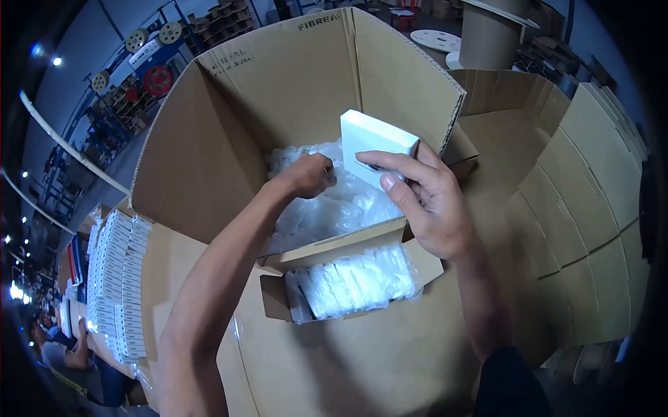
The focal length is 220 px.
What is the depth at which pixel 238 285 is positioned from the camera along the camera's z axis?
8.50 inches

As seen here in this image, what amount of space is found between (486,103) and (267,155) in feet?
2.415

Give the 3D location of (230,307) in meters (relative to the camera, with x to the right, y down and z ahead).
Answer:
(-0.113, 0.114, 0.210)

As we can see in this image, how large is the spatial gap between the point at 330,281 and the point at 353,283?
0.125 feet

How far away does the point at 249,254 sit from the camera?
0.231m

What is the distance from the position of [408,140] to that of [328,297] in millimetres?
266

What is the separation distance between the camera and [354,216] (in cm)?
43.1

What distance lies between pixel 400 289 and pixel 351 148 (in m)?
0.229

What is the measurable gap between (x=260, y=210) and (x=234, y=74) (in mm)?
272

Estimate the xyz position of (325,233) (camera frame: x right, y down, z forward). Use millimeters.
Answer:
(-8, 53, 460)

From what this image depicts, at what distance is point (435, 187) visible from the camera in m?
0.173

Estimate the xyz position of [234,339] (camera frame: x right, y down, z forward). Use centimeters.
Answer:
(-22.7, 31.4, 41.1)

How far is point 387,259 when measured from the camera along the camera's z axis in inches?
13.25

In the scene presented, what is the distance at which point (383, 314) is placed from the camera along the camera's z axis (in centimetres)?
38.1

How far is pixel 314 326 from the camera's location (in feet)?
1.327

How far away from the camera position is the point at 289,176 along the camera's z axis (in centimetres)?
30.1

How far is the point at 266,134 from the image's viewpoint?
18.39 inches
